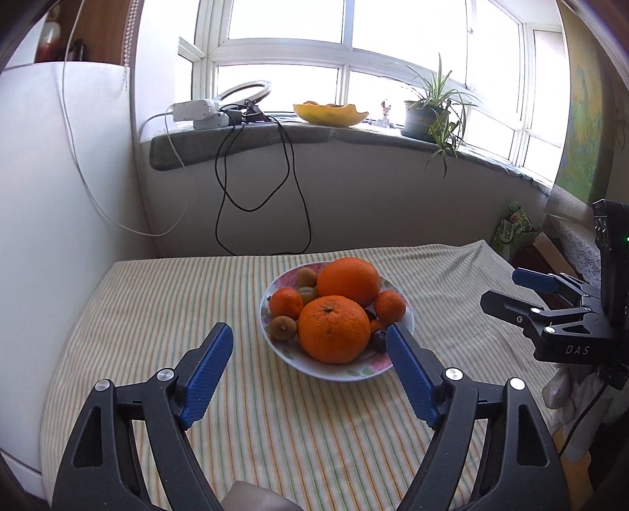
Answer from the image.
<question>how far is the point at (464, 420) from the point at (192, 427) in real life
A: 14.4 cm
B: 22.3 cm</question>
<answer>B</answer>
<question>How do the point at (370, 441) and the point at (499, 363) compare, which is closer to the camera?
A: the point at (370, 441)
B: the point at (499, 363)</question>
<answer>A</answer>
<question>Relative to the camera, is the point at (464, 420) farther off than the point at (159, 146)?
A: No
B: Yes</question>
<answer>A</answer>
<question>Camera-to-point at (192, 427) range?
A: 16.6 cm
B: 48.7 cm
C: 28.4 cm
D: 83.5 cm</question>
<answer>A</answer>
<question>Out of the point at (387, 215) and the point at (409, 142), which is closer in?
A: the point at (387, 215)
B: the point at (409, 142)</question>
<answer>B</answer>
<question>Tell me the distance between the point at (409, 142) and the point at (387, 215).
A: 21.2 cm
B: 57.8 cm
C: 35.0 cm
D: 12.8 cm</question>
<answer>A</answer>
<question>How long would a straight line from the point at (159, 146) to the point at (370, 441) be?
A: 63.1 cm
B: 122.9 cm
C: 32.4 cm
D: 239.5 cm</question>
<answer>A</answer>
